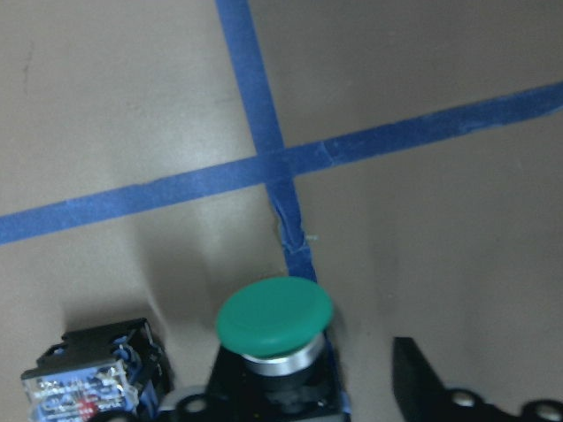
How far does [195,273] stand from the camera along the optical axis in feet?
0.505

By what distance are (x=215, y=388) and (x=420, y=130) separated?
107 millimetres

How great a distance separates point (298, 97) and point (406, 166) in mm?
45

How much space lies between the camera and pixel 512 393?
0.556 ft

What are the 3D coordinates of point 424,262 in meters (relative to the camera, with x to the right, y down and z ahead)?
(0.054, 0.019, 0.154)

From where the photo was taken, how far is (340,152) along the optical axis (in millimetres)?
143

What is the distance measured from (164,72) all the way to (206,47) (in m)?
0.016

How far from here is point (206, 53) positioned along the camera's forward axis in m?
0.135

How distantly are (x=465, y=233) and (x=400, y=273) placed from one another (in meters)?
0.028

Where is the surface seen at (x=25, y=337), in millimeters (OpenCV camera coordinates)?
(-100, 49, 160)

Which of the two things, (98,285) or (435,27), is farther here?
(98,285)

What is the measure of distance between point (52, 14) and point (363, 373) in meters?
0.170

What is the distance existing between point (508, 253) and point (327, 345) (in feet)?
0.251

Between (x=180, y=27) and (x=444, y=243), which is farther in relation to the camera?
(x=444, y=243)

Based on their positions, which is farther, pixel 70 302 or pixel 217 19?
pixel 70 302

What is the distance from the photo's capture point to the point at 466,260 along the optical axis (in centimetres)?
15.4

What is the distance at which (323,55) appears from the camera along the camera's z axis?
0.444ft

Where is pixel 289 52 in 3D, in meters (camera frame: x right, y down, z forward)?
(0.003, -0.052, 0.135)

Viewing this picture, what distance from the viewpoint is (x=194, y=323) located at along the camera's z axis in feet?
0.522

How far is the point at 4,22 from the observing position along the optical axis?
0.430ft

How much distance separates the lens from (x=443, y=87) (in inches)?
5.46
